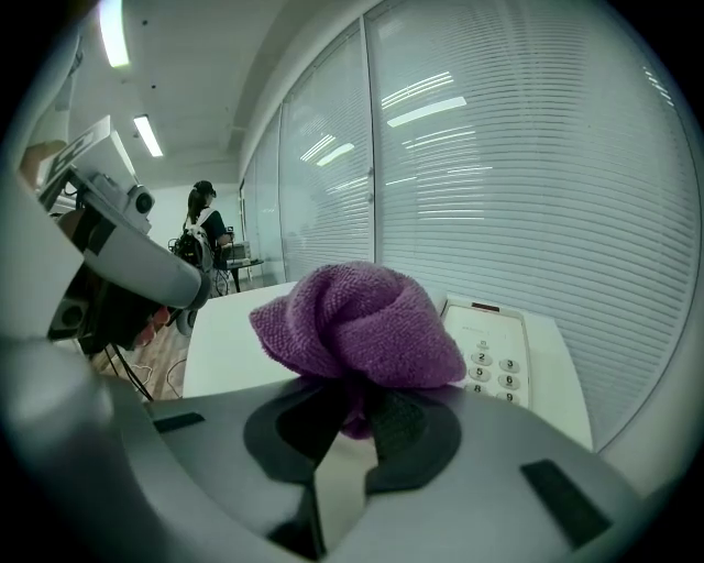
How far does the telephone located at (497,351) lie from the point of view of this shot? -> 14.0 centimetres
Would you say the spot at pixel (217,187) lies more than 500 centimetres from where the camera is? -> No
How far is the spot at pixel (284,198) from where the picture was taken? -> 127.8 centimetres
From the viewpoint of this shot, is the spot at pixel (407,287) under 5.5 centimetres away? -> No
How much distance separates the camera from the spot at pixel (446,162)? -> 40.0 centimetres
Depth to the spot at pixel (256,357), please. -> 22.6 centimetres
